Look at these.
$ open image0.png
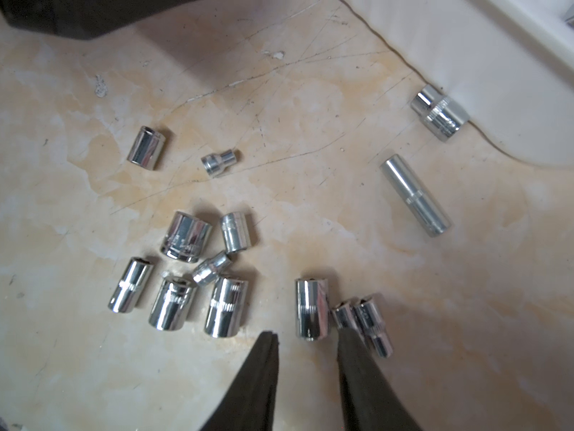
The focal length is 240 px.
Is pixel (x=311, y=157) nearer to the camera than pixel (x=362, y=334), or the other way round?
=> Pixel (x=362, y=334).
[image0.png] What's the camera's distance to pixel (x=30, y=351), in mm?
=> Around 144 mm.
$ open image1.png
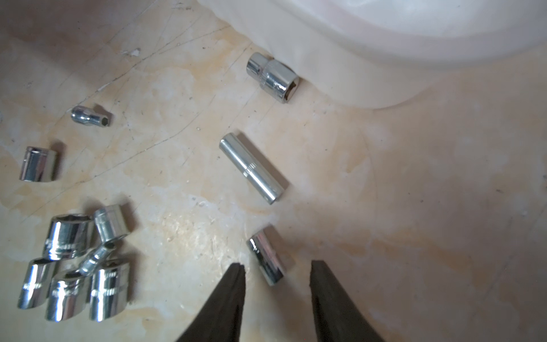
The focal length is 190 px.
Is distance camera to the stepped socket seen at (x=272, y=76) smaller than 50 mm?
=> Nope.
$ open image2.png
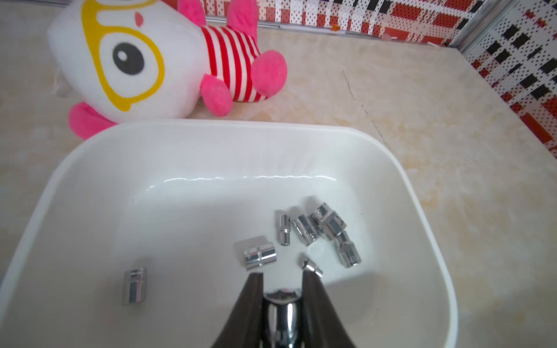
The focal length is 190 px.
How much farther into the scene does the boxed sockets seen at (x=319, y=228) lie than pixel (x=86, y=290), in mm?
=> Around 61 mm.
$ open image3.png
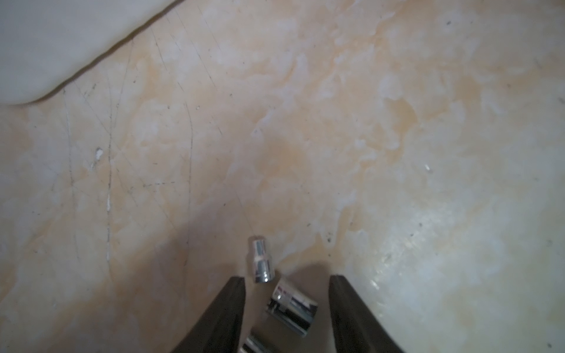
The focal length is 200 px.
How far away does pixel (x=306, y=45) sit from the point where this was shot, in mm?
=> Around 126 mm.
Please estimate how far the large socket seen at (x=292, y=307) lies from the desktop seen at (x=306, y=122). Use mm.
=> Around 91 mm.
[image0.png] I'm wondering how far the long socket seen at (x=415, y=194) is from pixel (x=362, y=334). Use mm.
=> Around 77 mm.
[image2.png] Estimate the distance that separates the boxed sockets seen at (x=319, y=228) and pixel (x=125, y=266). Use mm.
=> Around 160 mm.
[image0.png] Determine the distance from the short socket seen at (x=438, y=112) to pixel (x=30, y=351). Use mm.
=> Around 256 mm.
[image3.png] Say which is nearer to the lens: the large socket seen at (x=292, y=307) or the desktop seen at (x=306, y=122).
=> The large socket.
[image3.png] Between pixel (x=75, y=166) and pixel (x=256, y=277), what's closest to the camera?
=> Pixel (x=256, y=277).
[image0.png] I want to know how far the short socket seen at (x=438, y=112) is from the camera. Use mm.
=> Around 125 mm.
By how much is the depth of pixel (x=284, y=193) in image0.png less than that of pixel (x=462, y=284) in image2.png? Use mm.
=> 64 mm.
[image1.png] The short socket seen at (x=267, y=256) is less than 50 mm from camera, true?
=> Nope.
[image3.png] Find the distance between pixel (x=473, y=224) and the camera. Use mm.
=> Around 100 mm.
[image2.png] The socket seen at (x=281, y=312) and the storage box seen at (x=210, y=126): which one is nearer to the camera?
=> The socket.
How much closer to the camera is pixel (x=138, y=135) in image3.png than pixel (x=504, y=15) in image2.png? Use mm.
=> 323 mm.
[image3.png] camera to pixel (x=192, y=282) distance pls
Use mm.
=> Around 112 mm.
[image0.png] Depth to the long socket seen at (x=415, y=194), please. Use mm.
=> Around 132 mm.
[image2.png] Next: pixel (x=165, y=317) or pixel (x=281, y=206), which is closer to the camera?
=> Pixel (x=165, y=317).
